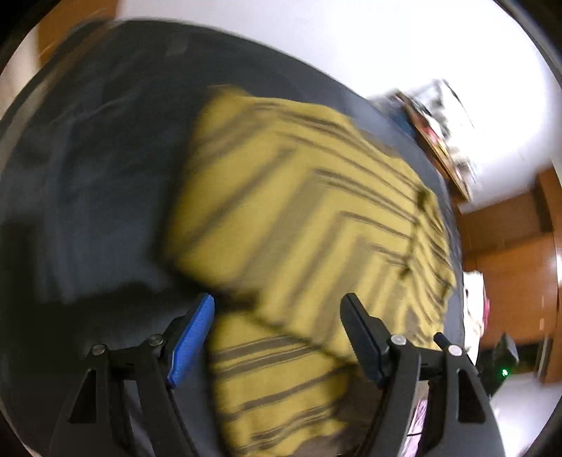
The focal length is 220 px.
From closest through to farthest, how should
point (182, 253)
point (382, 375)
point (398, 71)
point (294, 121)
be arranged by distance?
point (382, 375), point (182, 253), point (294, 121), point (398, 71)

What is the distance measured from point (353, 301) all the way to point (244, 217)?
110 millimetres

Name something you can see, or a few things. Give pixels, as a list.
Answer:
- sweater (316, 225)

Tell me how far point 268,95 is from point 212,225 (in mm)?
192

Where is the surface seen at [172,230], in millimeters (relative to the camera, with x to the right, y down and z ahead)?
(-82, -4, 153)

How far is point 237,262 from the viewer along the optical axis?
164mm

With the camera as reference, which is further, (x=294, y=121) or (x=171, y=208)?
(x=294, y=121)

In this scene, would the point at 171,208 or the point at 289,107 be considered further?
the point at 289,107

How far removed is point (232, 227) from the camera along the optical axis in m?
0.168

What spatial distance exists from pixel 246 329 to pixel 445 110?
2.209 meters

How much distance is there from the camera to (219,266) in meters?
0.157

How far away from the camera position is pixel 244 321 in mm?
161

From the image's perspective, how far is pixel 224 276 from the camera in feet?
0.516

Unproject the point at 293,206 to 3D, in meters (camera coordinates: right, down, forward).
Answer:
(0.013, -0.028, 0.205)

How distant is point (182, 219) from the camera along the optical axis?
15.5 centimetres

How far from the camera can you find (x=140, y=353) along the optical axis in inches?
2.39

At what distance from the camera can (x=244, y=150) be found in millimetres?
190

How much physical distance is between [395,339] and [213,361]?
13.1cm
